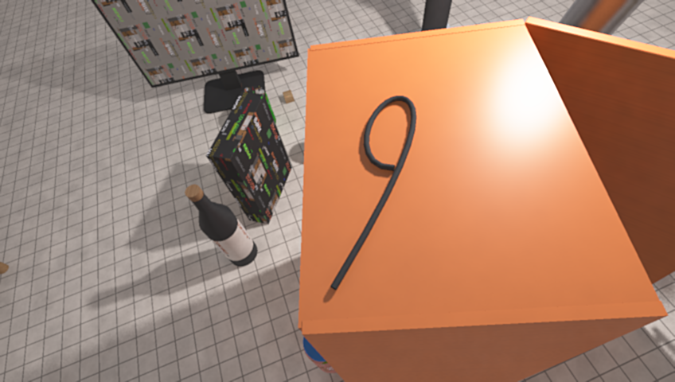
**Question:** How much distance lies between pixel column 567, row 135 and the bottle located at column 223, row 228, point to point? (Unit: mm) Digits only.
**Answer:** 658

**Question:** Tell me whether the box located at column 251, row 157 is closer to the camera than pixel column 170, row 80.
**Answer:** yes

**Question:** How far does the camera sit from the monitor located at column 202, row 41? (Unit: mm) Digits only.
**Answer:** 1155

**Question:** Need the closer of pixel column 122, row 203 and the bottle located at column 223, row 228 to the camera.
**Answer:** bottle located at column 223, row 228

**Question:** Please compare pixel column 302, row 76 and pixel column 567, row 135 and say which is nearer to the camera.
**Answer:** pixel column 567, row 135

